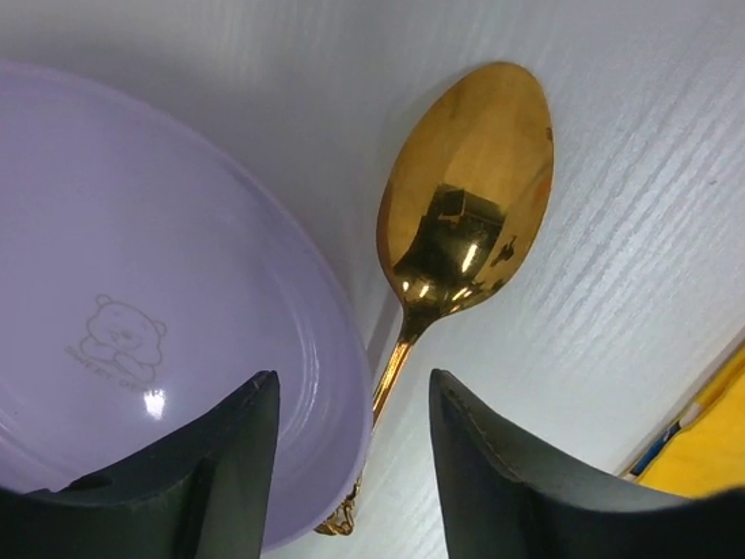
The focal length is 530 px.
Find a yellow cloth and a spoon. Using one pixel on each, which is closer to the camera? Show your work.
Yellow cloth: at (726, 451), depth ~ 18.1 cm
Spoon: at (467, 193), depth ~ 14.2 cm
Depths: 14.2 < 18.1
Closer to the camera: spoon
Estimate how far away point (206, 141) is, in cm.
15.2
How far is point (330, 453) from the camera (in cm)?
19.5
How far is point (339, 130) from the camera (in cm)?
15.0
